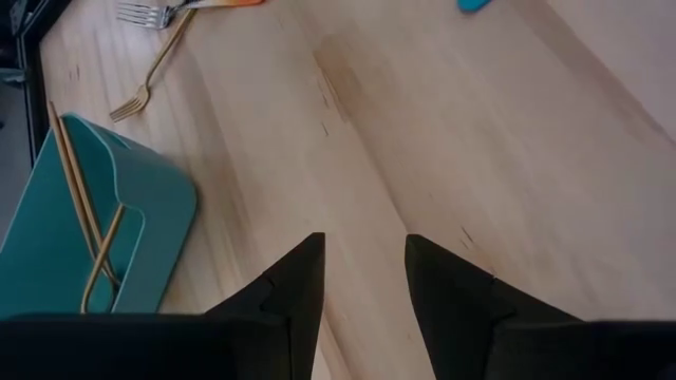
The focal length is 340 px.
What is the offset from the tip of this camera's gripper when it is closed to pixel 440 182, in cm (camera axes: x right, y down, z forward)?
(5.3, -2.6, 10.5)

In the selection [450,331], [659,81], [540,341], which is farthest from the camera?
[659,81]

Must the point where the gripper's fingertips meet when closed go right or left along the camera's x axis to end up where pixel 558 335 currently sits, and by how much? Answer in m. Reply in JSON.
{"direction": "right", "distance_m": 0.018}

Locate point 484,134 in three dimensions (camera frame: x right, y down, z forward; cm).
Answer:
(8.7, -3.6, 20.7)

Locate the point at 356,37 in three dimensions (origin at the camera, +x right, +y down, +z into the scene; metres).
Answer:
(0.013, -0.119, 0.260)

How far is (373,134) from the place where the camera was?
0.241m

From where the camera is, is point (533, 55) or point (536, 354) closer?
point (536, 354)

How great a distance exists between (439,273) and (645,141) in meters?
0.166

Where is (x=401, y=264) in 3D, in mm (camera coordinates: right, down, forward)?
(39, 45, 218)

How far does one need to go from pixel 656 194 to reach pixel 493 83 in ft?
0.330

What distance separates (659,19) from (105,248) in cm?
42.0

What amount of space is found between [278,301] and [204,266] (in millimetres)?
260

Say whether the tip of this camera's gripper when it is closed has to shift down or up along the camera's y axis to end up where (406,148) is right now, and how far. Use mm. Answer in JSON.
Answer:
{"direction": "up", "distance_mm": 49}

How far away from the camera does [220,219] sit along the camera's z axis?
0.972ft

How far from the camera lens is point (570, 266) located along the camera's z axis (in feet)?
0.580

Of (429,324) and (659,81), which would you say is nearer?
(429,324)

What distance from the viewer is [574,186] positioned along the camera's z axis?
0.595 ft

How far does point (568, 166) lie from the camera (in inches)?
7.25

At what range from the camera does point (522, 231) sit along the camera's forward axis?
18.9cm

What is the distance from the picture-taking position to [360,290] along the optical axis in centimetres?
22.7

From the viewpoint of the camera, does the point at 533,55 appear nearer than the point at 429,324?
No

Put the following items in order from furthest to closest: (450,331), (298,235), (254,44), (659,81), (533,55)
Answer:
(254,44)
(298,235)
(533,55)
(659,81)
(450,331)

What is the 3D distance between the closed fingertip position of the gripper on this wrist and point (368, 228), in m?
0.123

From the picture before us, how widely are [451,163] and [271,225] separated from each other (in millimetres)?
142

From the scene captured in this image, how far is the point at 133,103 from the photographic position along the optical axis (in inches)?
14.96

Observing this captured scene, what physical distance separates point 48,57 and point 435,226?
0.627 meters

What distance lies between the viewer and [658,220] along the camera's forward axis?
0.164 metres
